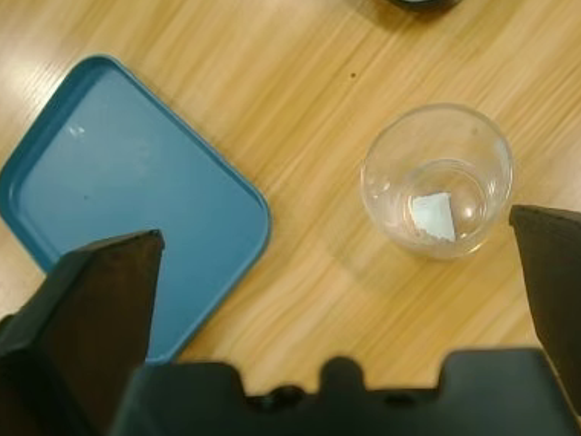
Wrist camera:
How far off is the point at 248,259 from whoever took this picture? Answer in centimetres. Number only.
33.3
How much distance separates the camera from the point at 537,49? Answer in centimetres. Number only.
28.6
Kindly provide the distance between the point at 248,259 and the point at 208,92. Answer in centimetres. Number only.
13.9
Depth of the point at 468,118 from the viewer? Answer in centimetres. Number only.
21.9
